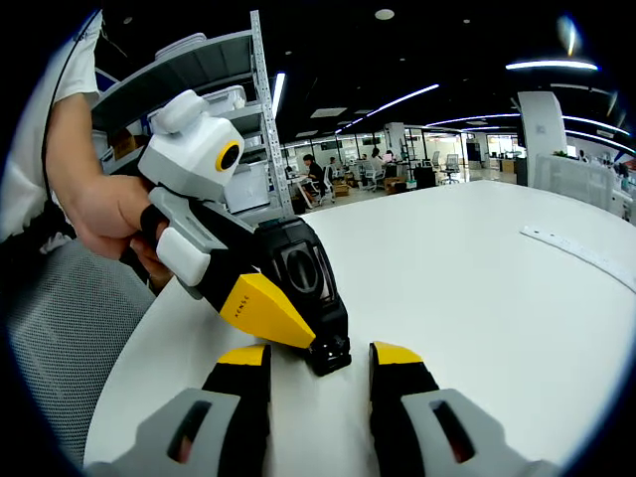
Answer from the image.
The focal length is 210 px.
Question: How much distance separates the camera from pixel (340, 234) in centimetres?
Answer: around 36.4 cm

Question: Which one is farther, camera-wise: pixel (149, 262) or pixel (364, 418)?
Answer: pixel (149, 262)

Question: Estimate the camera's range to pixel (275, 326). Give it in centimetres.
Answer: around 9.6 cm

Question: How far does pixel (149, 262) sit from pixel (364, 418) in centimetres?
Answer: around 19.5 cm

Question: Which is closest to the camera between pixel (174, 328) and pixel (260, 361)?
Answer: pixel (260, 361)

